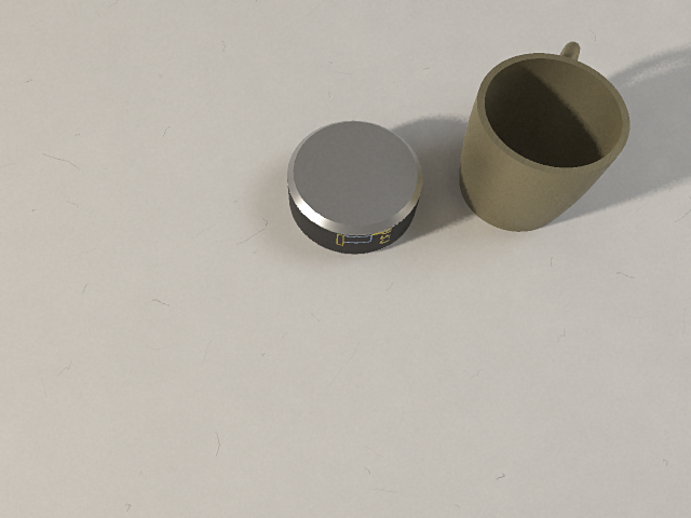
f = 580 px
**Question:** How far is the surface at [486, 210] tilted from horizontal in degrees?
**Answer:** about 81°

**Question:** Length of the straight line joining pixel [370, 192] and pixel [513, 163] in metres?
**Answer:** about 0.085 m

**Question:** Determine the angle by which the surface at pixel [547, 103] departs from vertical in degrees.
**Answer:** about 4°

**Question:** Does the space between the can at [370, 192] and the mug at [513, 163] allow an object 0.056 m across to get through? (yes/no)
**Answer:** no

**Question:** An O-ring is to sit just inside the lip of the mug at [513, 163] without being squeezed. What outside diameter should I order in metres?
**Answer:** about 0.079 m

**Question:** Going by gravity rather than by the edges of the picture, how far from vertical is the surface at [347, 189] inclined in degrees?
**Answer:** about 90°

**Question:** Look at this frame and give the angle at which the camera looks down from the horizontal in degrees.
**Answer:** about 64°

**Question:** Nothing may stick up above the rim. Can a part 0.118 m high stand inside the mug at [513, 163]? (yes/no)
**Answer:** no

